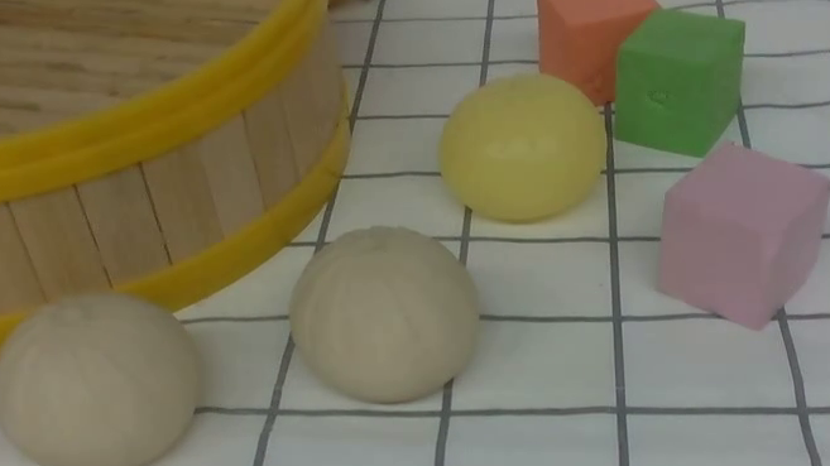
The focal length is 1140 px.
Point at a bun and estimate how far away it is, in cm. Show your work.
Pixel: (384, 313)
Opposite edges: (291, 329), (478, 302)
Span in the image = √((478 − 291)² + (329 − 302)²) = 189 px
Actual span ≈ 5.1 cm
Distance from the camera = focal length × actual span ÷ span in the image = 1140 × 5.1 ÷ 189 = 30.8 cm
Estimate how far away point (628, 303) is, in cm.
34.2
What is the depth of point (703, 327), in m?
0.33
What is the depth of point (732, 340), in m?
0.33
